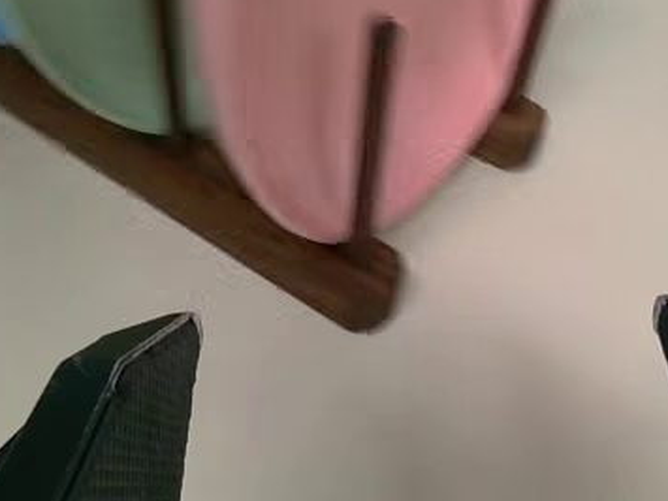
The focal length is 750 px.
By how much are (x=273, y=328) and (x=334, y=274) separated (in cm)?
2.5

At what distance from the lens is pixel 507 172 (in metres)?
0.280

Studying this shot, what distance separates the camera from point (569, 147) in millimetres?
292

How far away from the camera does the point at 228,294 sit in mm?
235

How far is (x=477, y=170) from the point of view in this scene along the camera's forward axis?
28.0cm

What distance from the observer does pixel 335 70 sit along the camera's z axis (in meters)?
0.199

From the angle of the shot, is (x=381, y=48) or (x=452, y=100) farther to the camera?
(x=452, y=100)

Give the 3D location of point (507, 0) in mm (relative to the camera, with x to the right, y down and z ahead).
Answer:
(60, -86, 259)

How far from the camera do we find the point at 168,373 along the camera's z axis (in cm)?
8.9

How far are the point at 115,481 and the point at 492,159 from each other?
0.233m

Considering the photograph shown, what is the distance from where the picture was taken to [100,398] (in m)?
0.071

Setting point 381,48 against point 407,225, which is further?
point 407,225

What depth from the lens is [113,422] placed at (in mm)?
70

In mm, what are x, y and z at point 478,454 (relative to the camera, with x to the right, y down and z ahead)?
(38, 53, 190)

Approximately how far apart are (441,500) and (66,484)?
136 millimetres

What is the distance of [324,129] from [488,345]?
0.263 ft

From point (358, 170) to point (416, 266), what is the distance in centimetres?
5.0

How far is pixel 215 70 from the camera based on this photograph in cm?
14.8

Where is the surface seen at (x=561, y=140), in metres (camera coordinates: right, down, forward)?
(0.091, -0.044, 0.295)

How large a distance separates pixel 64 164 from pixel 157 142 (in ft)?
0.139
